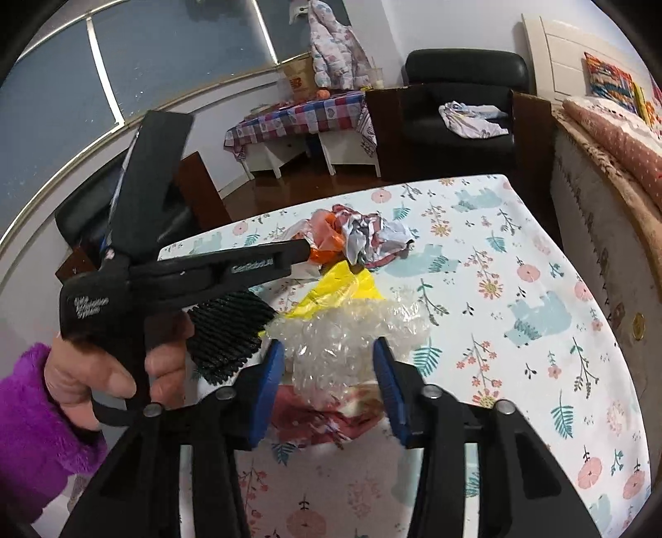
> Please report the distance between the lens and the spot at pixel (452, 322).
About 16.4 centimetres.
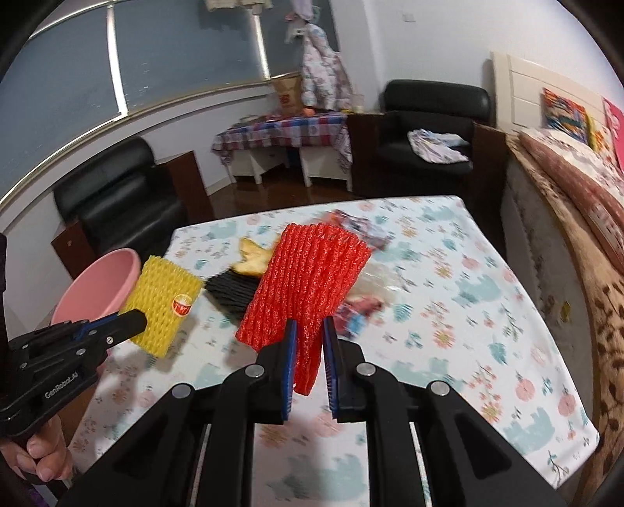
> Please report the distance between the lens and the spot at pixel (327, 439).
About 14.0 centimetres.
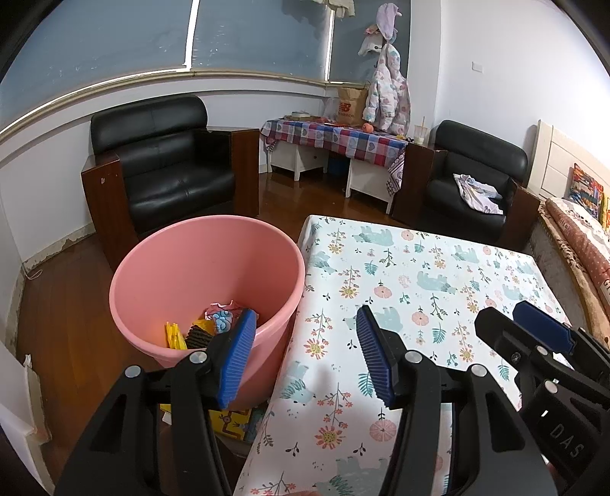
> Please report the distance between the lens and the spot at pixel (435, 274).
About 31.0 centimetres.
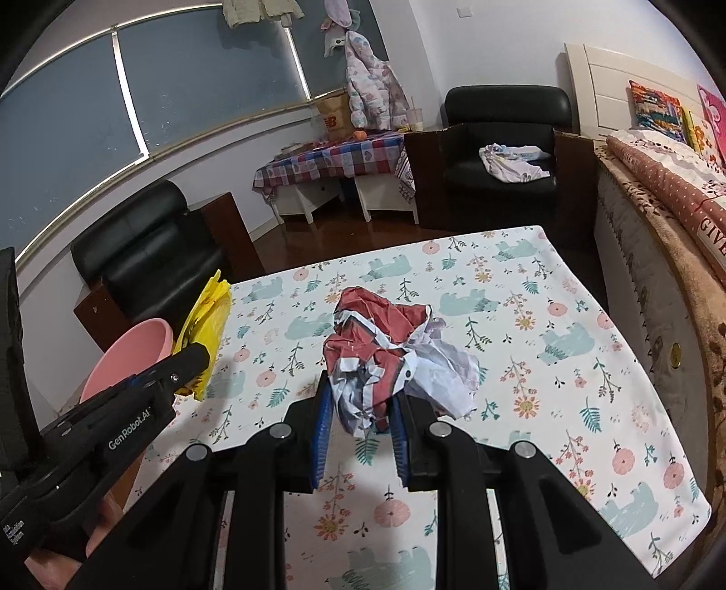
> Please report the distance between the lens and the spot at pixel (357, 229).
About 172.4 centimetres.
